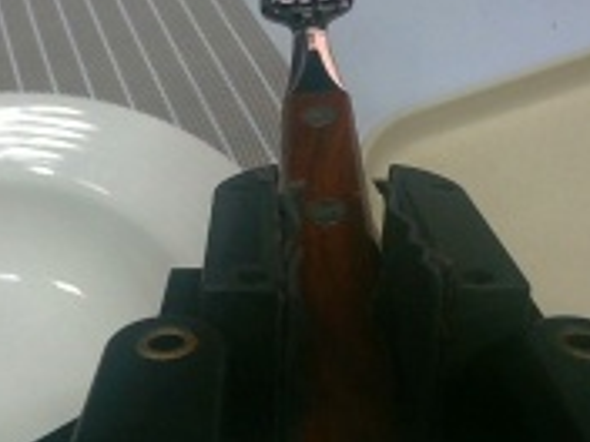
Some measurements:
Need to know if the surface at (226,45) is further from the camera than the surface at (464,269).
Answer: Yes
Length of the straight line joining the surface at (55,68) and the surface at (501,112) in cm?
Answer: Roughly 17.4 centimeters in a straight line.
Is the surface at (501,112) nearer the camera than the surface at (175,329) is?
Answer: No
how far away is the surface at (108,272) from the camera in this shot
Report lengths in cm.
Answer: Roughly 20.9 centimeters.
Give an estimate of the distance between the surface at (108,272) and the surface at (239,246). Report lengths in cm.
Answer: Straight line: 13.2 centimeters.
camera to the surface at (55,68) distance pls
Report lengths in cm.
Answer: Approximately 28.9 centimeters.
